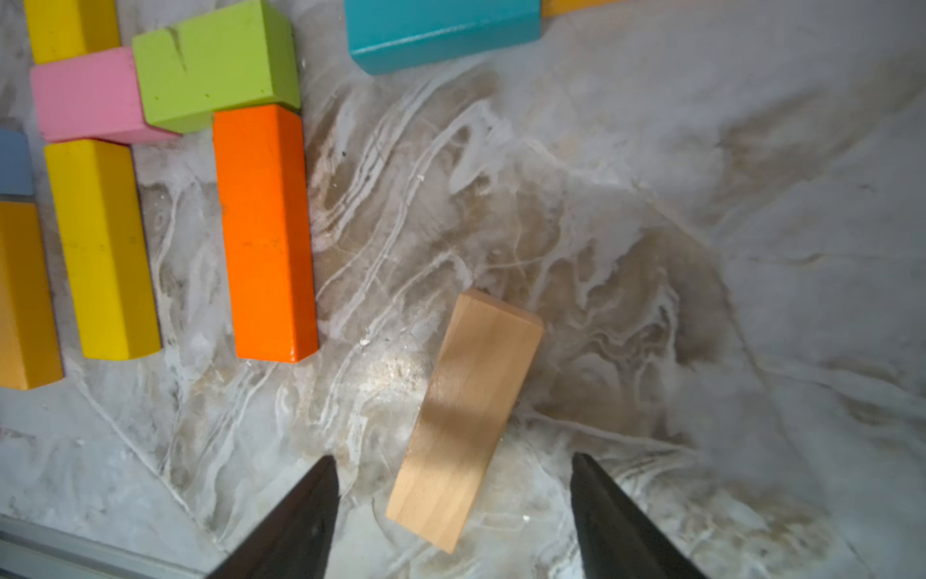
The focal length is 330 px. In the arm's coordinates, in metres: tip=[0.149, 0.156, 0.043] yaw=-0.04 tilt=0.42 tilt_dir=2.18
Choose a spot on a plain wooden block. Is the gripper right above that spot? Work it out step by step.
Plain wooden block: pixel (465, 420)
Going straight down, the gripper lands at: (471, 439)
Gap right in the picture ≈ -0.002 m
Gap up in the picture ≈ 0.007 m
Picture right, in the arm's axes = (cos(yaw), sin(yaw)) = (cos(-0.04), sin(-0.04)) = (0.999, -0.040)
Picture up, in the arm's axes = (-sin(yaw), cos(yaw)) = (0.040, 0.999)
Move = gap right × picture right + gap up × picture up = -0.002 × (0.999, -0.040) + 0.007 × (0.040, 0.999) = (-0.002, 0.007) m
New position = tip + move = (0.149, 0.156) + (-0.002, 0.007) = (0.147, 0.163) m
Length of the move = √((-0.002)² + 0.007²) = 0.007 m
Lined up (within 0.02 m)? 0.007 < 0.02, so yes
